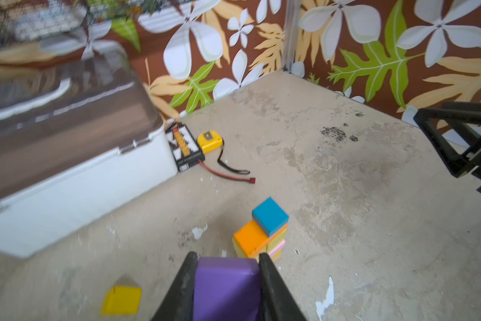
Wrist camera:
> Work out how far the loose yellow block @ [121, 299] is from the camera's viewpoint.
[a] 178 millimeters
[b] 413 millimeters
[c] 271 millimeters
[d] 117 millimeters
c
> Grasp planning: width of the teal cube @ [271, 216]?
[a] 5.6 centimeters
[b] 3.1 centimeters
b
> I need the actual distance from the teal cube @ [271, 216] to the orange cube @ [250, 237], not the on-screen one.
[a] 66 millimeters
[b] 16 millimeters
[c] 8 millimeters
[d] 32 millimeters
d
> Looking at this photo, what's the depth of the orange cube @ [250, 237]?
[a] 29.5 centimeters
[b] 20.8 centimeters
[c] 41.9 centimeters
b
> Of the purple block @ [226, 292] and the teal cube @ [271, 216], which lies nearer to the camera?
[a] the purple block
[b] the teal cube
a
